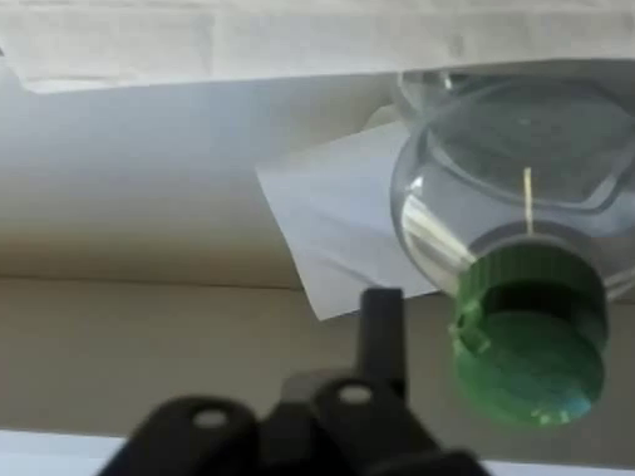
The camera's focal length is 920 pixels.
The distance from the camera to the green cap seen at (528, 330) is 17 cm.
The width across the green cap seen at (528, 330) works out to 3 cm.
